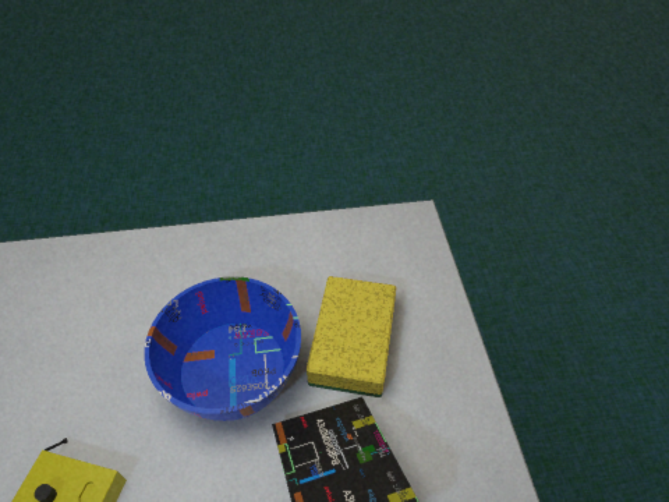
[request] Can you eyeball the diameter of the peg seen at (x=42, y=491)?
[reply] ~1.2 cm
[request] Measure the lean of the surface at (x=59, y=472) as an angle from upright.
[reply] ~90 degrees
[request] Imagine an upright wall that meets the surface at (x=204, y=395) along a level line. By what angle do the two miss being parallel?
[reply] ~90 degrees
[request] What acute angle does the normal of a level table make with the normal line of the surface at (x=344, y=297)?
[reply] ~0 degrees
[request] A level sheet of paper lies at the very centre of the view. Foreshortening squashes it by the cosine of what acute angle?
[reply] ~40 degrees
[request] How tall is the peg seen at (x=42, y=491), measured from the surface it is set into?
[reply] ~1.1 cm
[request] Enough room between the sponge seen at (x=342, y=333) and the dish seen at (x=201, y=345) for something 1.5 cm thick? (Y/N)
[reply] N
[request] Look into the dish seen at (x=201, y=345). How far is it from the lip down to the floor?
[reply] ~5.3 cm
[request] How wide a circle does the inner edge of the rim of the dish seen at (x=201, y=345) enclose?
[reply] ~12.7 cm
